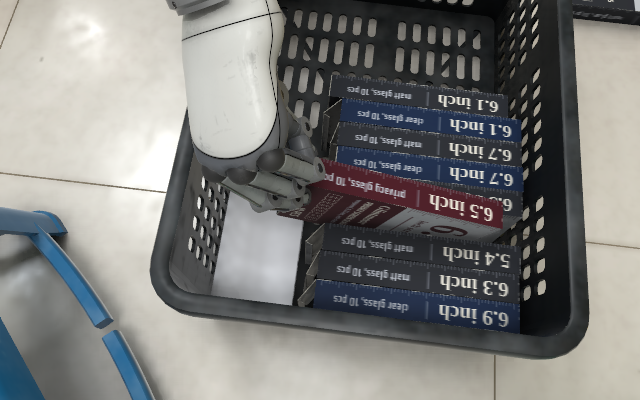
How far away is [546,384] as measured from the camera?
529 mm

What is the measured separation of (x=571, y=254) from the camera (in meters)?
0.41

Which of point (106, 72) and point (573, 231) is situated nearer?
point (573, 231)

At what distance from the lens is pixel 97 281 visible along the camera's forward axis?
55.1 centimetres

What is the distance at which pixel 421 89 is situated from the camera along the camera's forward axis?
53.4cm

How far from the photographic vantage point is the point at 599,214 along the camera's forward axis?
594 millimetres

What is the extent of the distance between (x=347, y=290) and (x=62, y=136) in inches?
14.95

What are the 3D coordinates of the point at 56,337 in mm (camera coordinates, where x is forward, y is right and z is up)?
(531, -262, -137)

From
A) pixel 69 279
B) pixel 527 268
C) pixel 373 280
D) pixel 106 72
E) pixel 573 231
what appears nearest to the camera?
pixel 573 231

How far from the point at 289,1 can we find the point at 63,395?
1.679ft

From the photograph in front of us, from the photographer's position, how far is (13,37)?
651mm

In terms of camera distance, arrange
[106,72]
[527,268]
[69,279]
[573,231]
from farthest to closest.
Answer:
1. [106,72]
2. [527,268]
3. [69,279]
4. [573,231]

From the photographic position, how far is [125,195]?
1.918 ft

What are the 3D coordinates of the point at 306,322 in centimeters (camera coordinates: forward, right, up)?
(38.4, -1.0, -8.8)

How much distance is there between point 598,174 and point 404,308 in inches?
12.38

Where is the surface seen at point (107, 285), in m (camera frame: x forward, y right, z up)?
(0.550, -0.219, -0.088)

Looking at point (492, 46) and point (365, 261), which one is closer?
point (365, 261)

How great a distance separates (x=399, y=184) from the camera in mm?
434

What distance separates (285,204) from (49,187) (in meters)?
0.33

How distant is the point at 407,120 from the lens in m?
0.52

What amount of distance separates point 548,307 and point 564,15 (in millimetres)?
264

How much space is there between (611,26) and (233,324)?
595 millimetres
